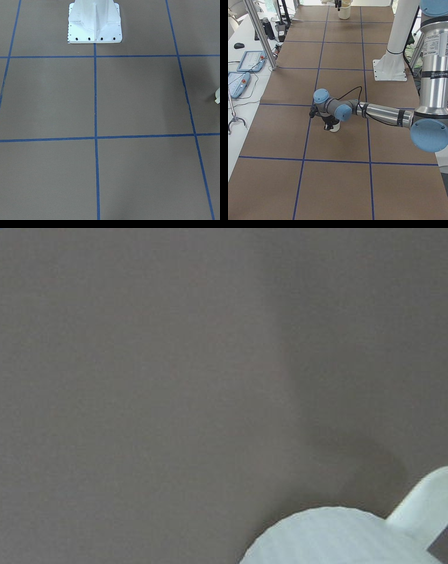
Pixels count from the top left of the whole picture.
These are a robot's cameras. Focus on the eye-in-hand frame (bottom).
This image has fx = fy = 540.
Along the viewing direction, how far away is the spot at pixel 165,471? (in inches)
7.9 in
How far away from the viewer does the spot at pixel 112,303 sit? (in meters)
0.195 m
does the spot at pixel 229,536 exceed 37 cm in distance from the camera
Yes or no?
no
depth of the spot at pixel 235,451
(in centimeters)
20.2 cm
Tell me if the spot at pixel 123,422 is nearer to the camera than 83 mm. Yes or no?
no
